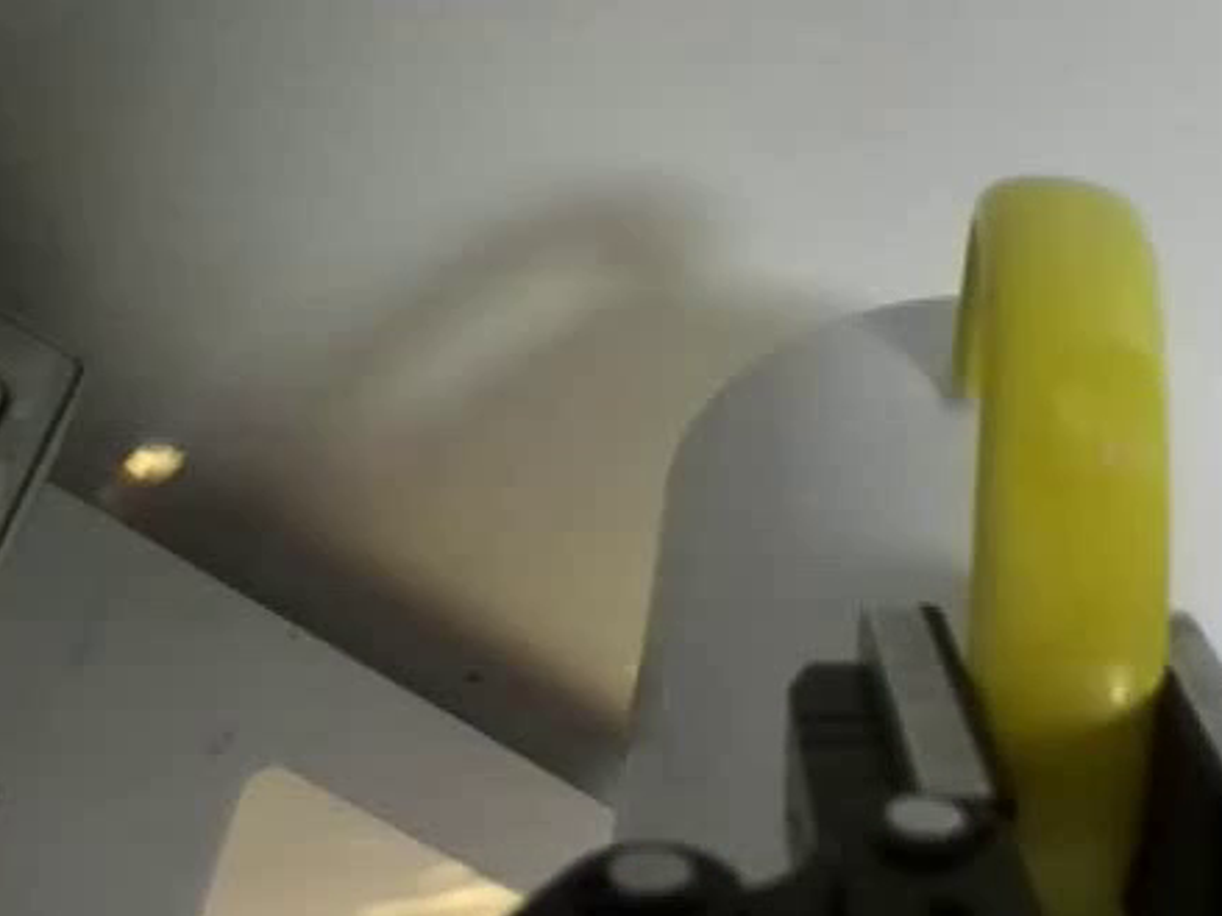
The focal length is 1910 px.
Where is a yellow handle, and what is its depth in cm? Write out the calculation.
Location: (1061, 332)
Opposite edges: (973, 566), (1168, 556)
Apparent size = √((1168 - 973)² + (566 - 556)²) = 195 px
Real size ≈ 1.6 cm
Depth = focal length × real size / apparent size = 1910 × 1.6 / 195 = 15.7 cm
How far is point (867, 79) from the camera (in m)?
0.253
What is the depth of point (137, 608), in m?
0.303
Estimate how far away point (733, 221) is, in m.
0.272
